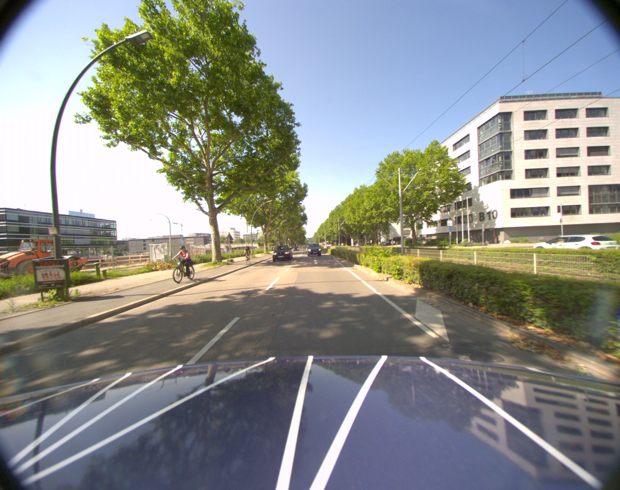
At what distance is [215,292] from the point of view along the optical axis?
8738 millimetres

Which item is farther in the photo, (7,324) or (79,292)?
(79,292)

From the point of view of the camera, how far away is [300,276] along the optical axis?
1178 cm

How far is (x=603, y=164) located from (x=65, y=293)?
220 feet

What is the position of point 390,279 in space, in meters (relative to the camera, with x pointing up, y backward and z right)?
(-1.38, -9.46, 3.45)

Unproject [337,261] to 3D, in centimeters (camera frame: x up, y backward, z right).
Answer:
(-131, -2022, 243)

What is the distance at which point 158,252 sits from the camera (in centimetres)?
2978

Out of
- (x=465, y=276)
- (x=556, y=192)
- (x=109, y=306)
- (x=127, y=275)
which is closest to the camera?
(x=465, y=276)

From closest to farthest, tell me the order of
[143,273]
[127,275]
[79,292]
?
[79,292] < [127,275] < [143,273]

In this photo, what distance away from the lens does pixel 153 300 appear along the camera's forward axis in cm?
749

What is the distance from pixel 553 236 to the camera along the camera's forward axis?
37.9 m

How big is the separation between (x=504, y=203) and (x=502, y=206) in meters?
0.72

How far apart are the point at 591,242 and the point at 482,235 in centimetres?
3413

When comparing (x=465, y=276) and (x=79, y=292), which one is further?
(x=79, y=292)

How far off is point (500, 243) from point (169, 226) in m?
46.4

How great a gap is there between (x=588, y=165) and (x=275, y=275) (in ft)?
188

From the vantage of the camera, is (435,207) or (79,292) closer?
(79,292)

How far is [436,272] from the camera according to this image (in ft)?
19.9

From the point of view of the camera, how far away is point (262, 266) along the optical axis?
62.7 ft

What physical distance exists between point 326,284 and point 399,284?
2.83 meters

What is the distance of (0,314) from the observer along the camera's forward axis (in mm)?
6099

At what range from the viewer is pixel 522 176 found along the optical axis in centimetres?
3720

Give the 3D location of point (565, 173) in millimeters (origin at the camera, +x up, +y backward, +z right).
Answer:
(13330, -39437, 46046)
